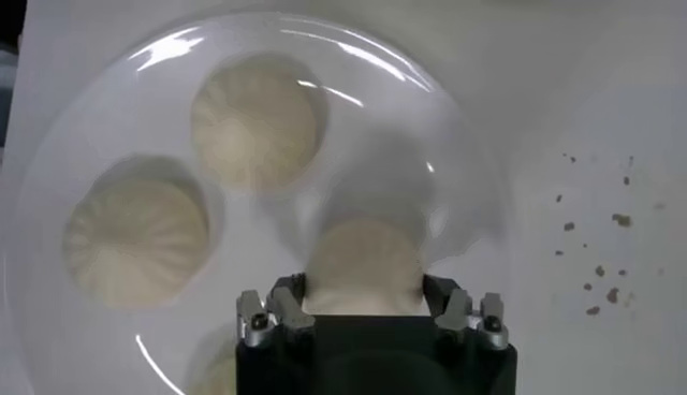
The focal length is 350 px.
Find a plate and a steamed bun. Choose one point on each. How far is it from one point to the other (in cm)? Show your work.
Plate: pixel (399, 167), depth ≈ 24.9 cm
Steamed bun: pixel (134, 242), depth ≈ 23.1 cm
Offset in the image plane ≈ 18.5 cm
Depth offset = 24.9 − 23.1 = 1.8 cm
Distance = √(offset in the image plane² + depth offset²) = √(18.5² + 1.8²) = 18.6 cm
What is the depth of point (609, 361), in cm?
26.3
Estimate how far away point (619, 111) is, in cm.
26.7
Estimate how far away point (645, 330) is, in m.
0.266
